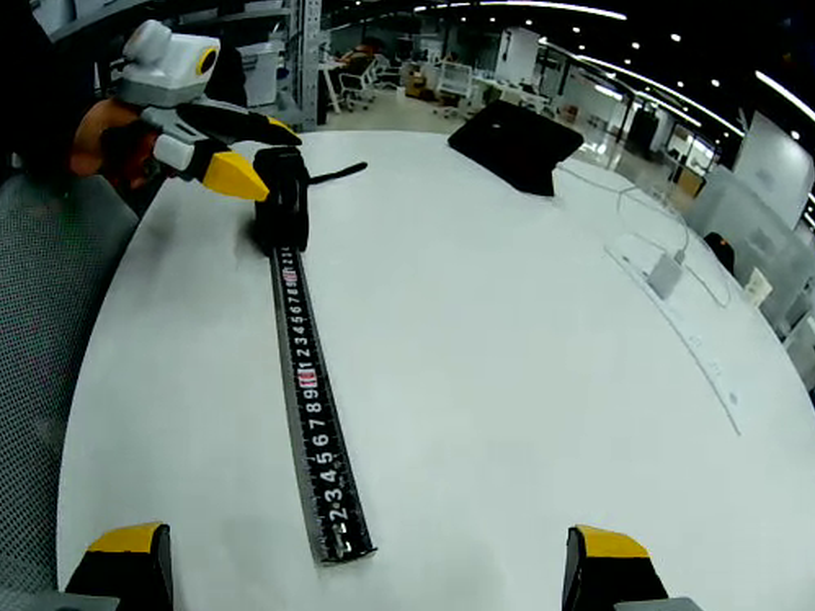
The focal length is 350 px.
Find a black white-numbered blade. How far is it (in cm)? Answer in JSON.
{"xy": [335, 517], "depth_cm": 14.8}
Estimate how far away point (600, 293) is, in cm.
30.0
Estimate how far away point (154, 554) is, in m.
0.078
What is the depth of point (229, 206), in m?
0.342
